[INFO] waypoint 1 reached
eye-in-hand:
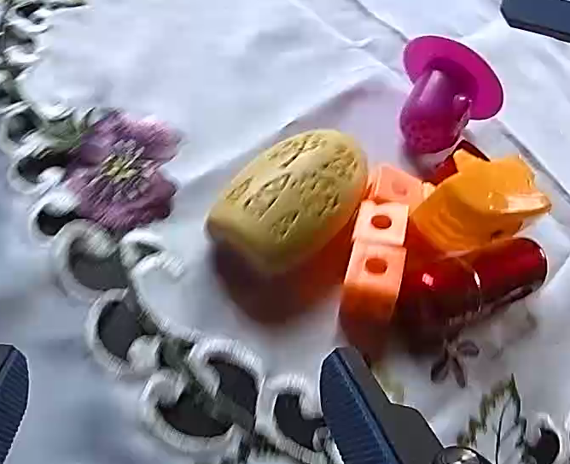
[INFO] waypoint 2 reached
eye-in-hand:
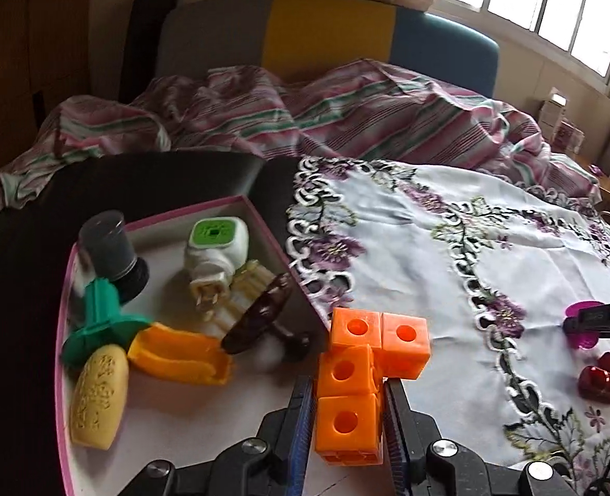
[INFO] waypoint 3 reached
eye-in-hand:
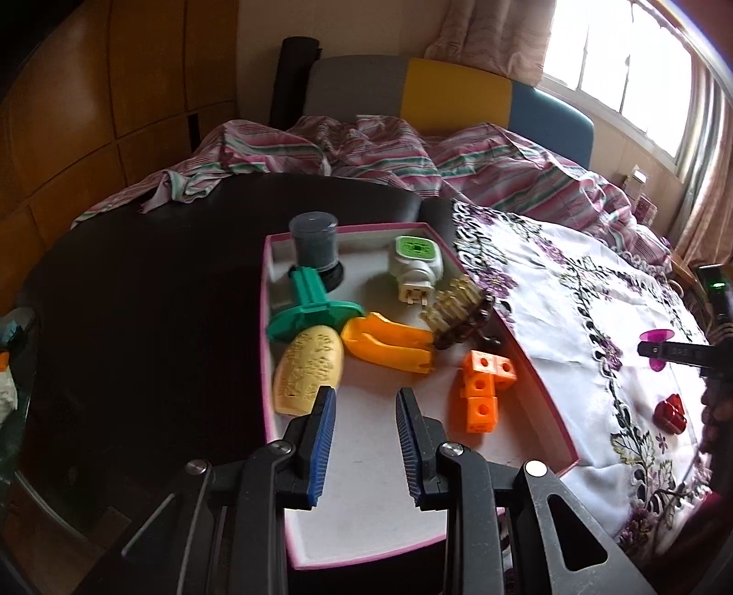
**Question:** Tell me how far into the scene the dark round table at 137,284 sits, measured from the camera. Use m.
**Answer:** 0.277 m

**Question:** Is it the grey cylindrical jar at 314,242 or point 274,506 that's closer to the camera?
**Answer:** Point 274,506

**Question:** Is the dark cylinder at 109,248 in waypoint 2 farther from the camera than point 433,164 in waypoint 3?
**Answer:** Nope

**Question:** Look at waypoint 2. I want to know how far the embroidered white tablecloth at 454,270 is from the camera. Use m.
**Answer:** 0.322 m

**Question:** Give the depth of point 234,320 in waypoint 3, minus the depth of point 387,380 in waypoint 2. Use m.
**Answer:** 0.146 m

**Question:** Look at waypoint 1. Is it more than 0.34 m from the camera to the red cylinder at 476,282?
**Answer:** Nope

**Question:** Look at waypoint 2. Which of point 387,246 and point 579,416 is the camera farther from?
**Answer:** Point 387,246

